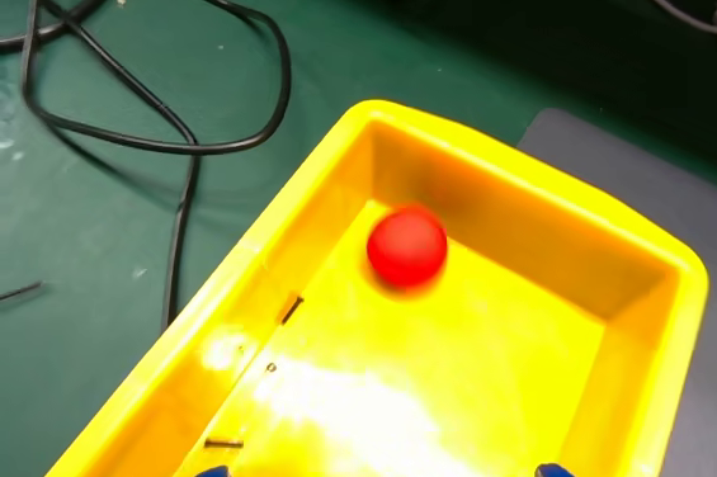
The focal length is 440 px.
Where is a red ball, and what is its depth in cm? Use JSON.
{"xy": [407, 245], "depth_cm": 20.0}
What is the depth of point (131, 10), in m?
0.258
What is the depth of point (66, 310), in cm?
19.7
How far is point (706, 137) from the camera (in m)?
0.258
